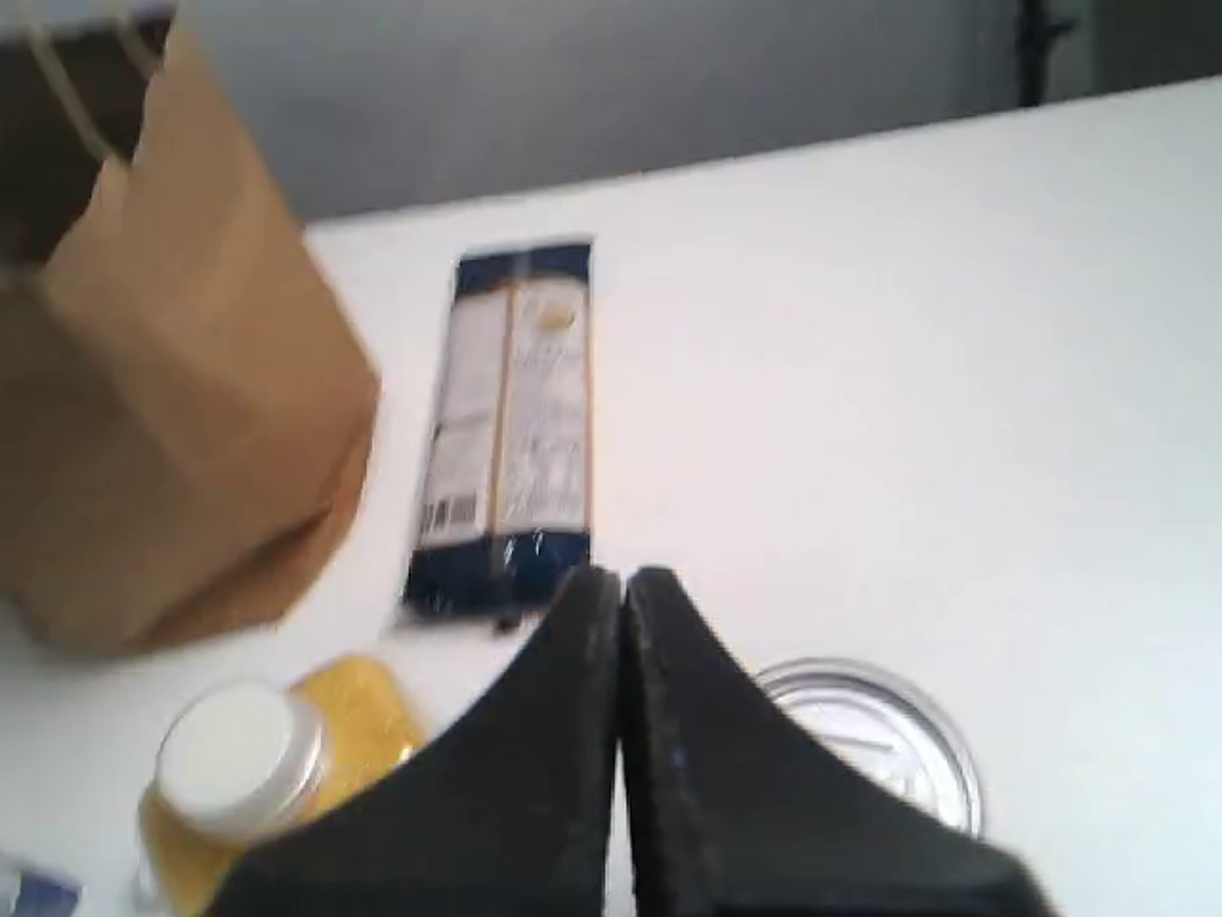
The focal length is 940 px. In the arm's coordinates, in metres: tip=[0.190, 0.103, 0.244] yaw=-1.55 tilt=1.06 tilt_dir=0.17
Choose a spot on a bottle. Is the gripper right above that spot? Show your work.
Bottle: at (289, 784)
Spot straight below the gripper: below the image
Error right in the image ≈ -0.112 m
Error up in the image ≈ 0.031 m
Image right, in the arm's axes = (cos(yaw), sin(yaw)) = (cos(-1.55), sin(-1.55)) = (0.021, -1.000)
Image up, in the arm's axes = (-sin(yaw), cos(yaw)) = (1.000, 0.021)
Move = error right × image right + error up × image up = -0.112 × (0.021, -1.000) + 0.031 × (1.000, 0.021) = (0.029, 0.113) m
Goal = tip + move = (0.190, 0.103) + (0.029, 0.113) = (0.219, 0.216) m
Length of the move = √(0.029² + 0.113²) = 0.117 m
Lined up (within 0.02 m)? 0.117 ≥ 0.02, so no
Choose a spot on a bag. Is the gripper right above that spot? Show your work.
Bag: at (161, 419)
Spot straight below the gripper: below the image
Error right in the image ≈ -0.208 m
Error up in the image ≈ 0.180 m
Image right, in the arm's axes = (cos(yaw), sin(yaw)) = (cos(-1.55), sin(-1.55)) = (0.021, -1.000)
Image up, in the arm's axes = (-sin(yaw), cos(yaw)) = (1.000, 0.021)
Move = error right × image right + error up × image up = -0.208 × (0.021, -1.000) + 0.180 × (1.000, 0.021) = (0.176, 0.212) m
Goal = tip + move = (0.190, 0.103) + (0.176, 0.212) = (0.366, 0.315) m
Length of the move = √(0.176² + 0.212²) = 0.276 m
Lined up (within 0.02 m)? 0.276 ≥ 0.02, so no
